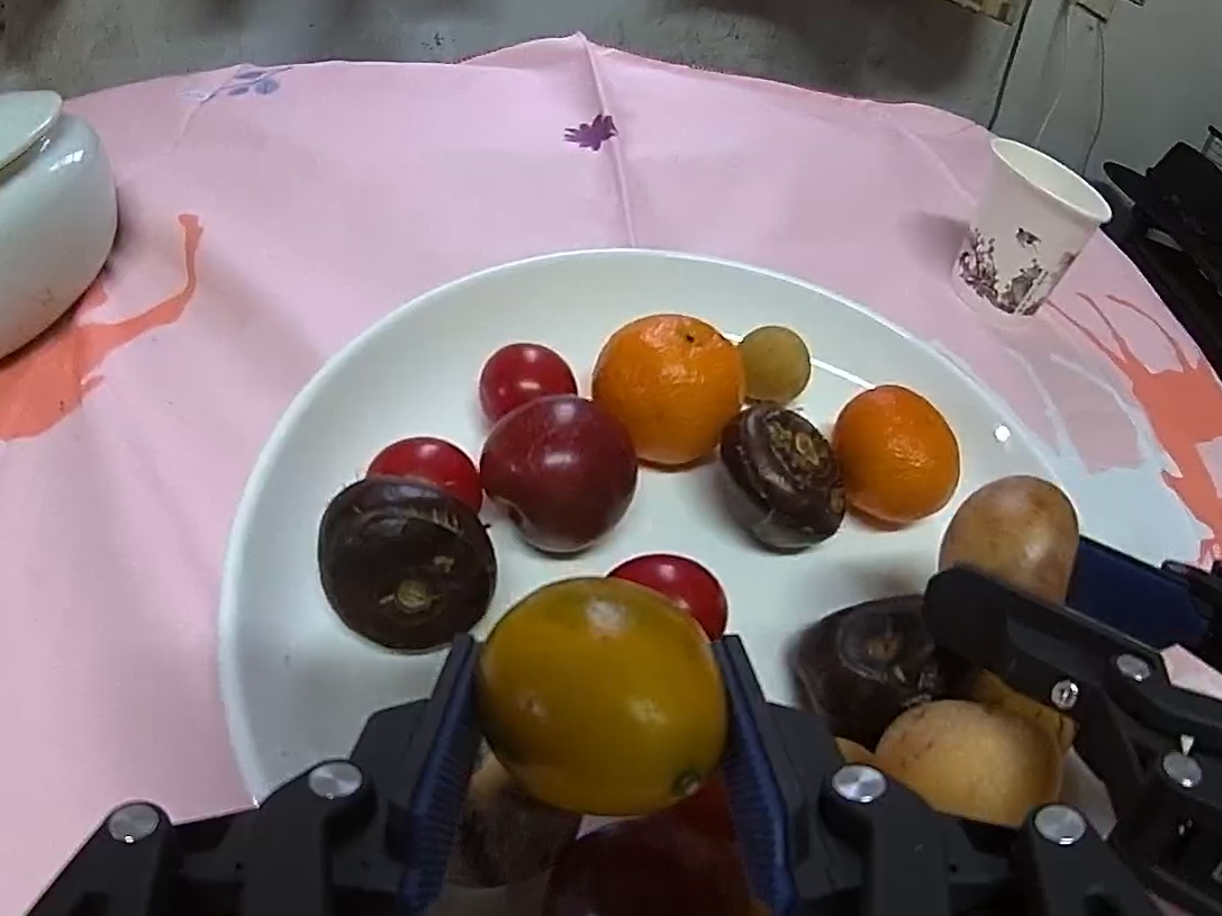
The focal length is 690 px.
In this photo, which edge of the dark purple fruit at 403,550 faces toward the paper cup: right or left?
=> Right.
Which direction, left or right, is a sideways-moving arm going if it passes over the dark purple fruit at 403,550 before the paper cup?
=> Right.
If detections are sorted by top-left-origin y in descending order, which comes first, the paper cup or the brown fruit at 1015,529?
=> The brown fruit.
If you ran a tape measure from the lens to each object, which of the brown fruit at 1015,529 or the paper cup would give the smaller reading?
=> The brown fruit.
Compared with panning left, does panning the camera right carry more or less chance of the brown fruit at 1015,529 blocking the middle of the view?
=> More.
